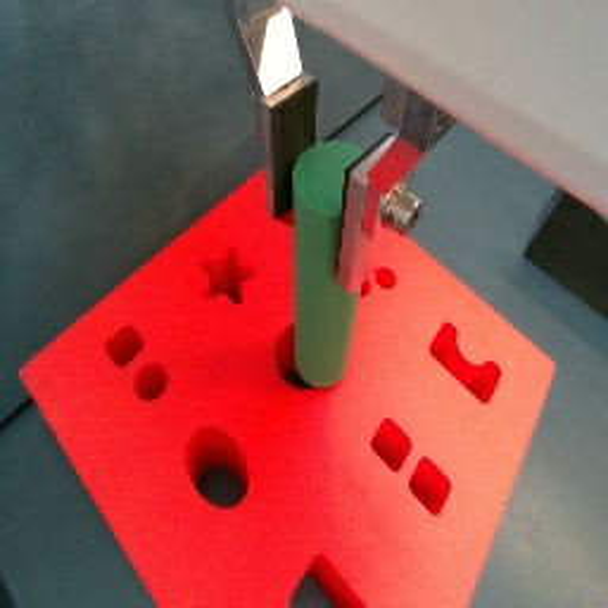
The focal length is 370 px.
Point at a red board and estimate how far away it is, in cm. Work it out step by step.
Pixel: (309, 511)
Edge pixels: (141, 575), (473, 295)
Apparent size = √((473 − 141)² + (575 − 295)²) = 434 px
Real size ≈ 23.4 cm
Depth = focal length × real size ÷ apparent size = 370 × 23.4 ÷ 434 = 19.9 cm
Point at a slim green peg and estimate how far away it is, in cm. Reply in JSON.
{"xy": [324, 262], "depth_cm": 14.7}
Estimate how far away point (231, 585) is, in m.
0.168
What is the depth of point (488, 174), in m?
0.407
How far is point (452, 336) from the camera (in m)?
0.248
